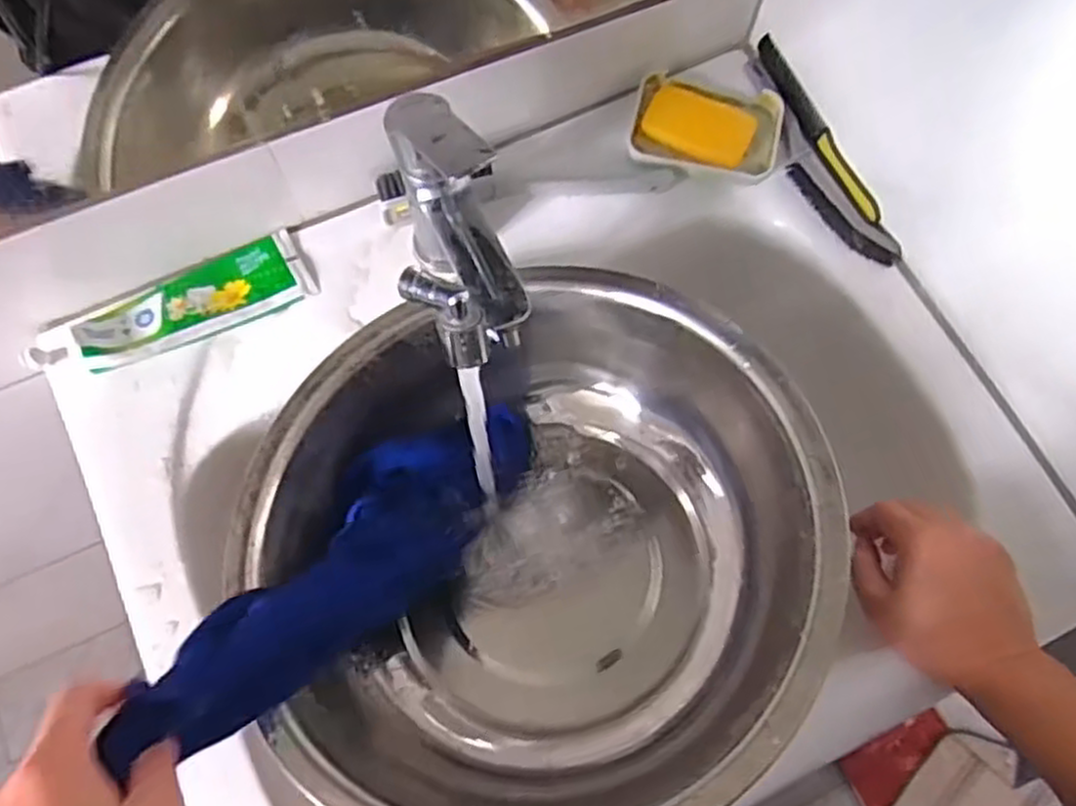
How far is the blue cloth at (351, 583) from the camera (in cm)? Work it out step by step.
Edges: (121, 789), (507, 406)
Physical span ≈ 37.0 cm
Span in pixels = √((507 - 121)² + (789 - 406)²) = 544 px
Focal length ≈ 770 px
Depth = focal length × physical span / span in pixels = 770 × 37.0 / 544 = 52.4 cm
